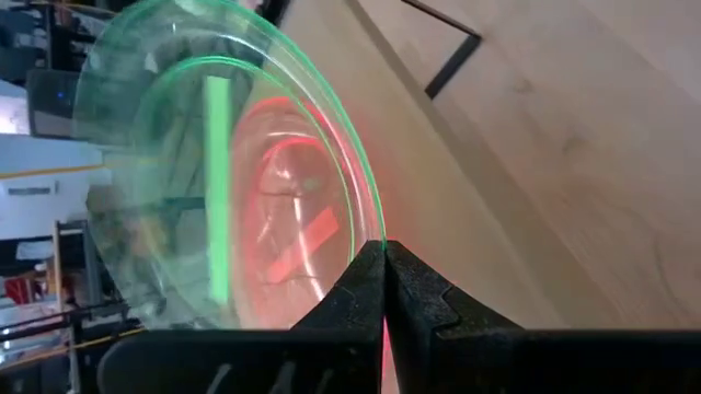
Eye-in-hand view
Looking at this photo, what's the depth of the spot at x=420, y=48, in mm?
~266 millimetres
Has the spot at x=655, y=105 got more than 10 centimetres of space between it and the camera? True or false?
True
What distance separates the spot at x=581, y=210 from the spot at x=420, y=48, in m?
~0.159 metres
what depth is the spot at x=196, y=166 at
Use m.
~0.178 metres
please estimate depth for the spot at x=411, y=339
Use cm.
~7.3 centimetres
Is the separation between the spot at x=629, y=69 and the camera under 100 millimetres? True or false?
False
